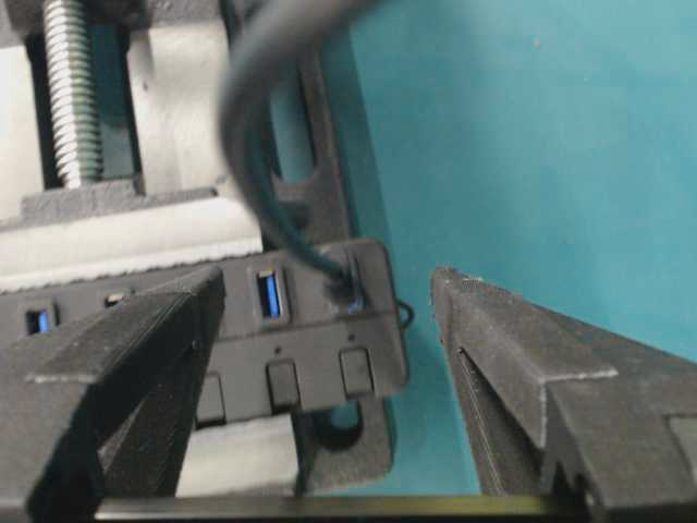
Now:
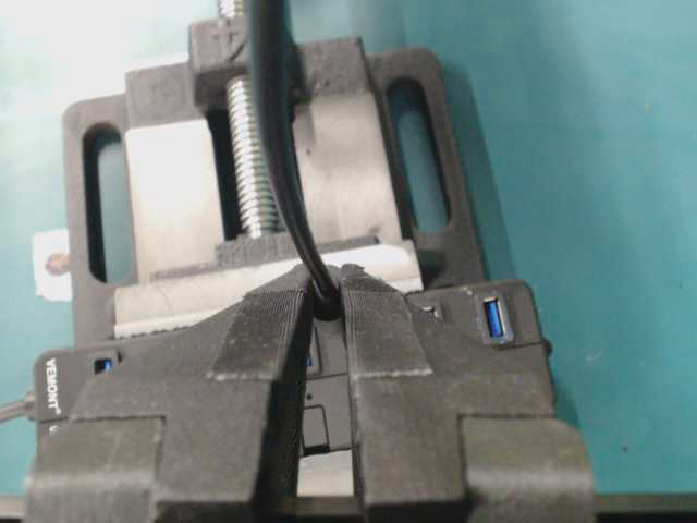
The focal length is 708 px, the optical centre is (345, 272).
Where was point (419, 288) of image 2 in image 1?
[259, 249]
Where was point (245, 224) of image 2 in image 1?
[61, 172]
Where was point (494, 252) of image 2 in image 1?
[365, 205]
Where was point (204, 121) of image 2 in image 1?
[21, 48]
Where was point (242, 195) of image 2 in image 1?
[58, 137]
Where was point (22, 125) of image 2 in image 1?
out of view
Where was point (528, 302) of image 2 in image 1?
[383, 265]
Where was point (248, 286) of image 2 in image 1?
[57, 246]
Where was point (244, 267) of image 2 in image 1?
[54, 224]
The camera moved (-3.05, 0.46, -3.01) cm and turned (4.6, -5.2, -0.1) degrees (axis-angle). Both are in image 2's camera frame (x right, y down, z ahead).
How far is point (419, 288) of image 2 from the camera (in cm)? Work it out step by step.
Match in image 1: (259, 249)
Lens distortion: small
Corrected for the turn = (259, 249) rotated by (-4.6, 5.2, 0.1) degrees = (324, 306)
Parallax in x = 324 - 419 = -95 px
Pixels from centre = 324 - 345 = -21 px
Depth = (focal length * move right - pixels from centre * move ahead) / parallax = (708 * (-3.05) - (-21) * (-3.01)) / (-95) = (-2159.4 - 63.21) / (-95) = -2222.61 / (-95) = 23.4 cm
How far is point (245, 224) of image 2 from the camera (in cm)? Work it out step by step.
Match in image 1: (61, 172)
Lens distortion: small
Corrected for the turn = (61, 172) rotated by (-4.6, 5.2, 0.1) degrees = (135, 231)
Parallax in x = 135 - 245 = -110 px
Pixels from centre = 135 - 345 = -210 px
Depth = (focal length * move right - pixels from centre * move ahead) / parallax = (708 * (-3.05) - (-210) * (-3.01)) / (-110) = (-2159.4 - 632.1) / (-110) = -2791.5 / (-110) = 25.4 cm
